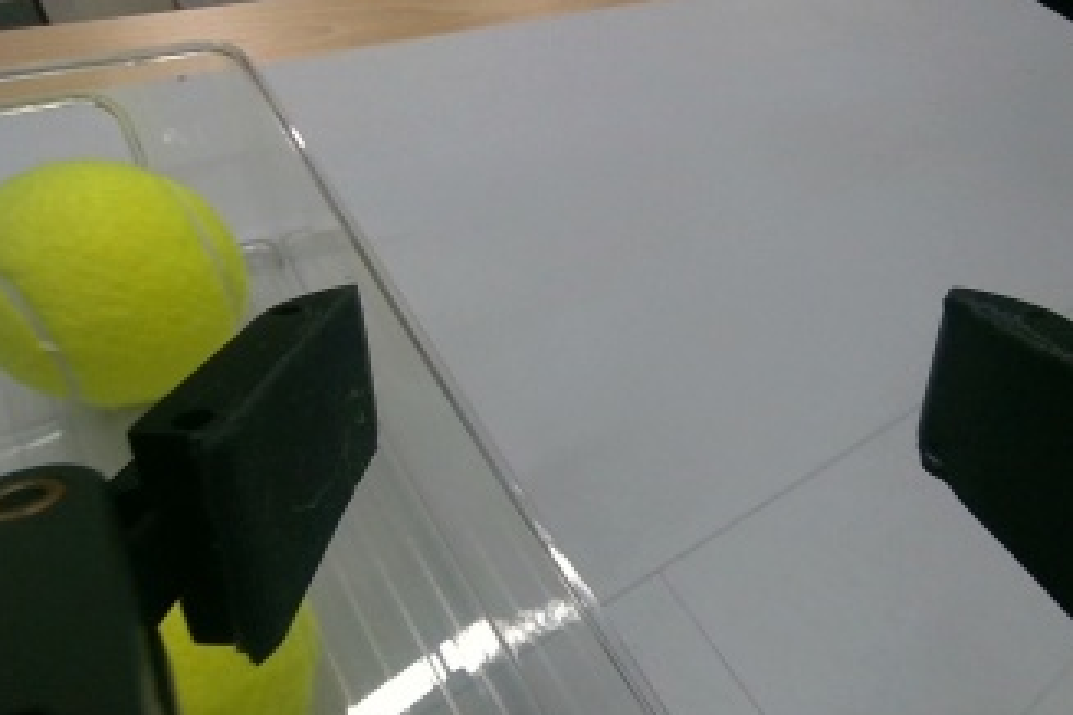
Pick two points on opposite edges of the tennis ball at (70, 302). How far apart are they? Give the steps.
Actual size: about 6.5 cm
Endpoints: (3, 370), (186, 187)
Size in the image = sqrt((186 - 3)^2 + (370 - 187)^2) = 259 px
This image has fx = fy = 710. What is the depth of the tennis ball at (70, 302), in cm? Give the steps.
Distance = focal length * actual size / size in the image = 710 * 6.5 / 259 = 17.8 cm
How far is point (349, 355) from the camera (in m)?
0.10
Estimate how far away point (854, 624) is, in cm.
21.4
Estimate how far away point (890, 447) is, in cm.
25.9
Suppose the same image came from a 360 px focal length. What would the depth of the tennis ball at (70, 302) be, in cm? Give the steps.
Distance = focal length * actual size / size in the image = 360 * 6.5 / 259 = 9.0 cm
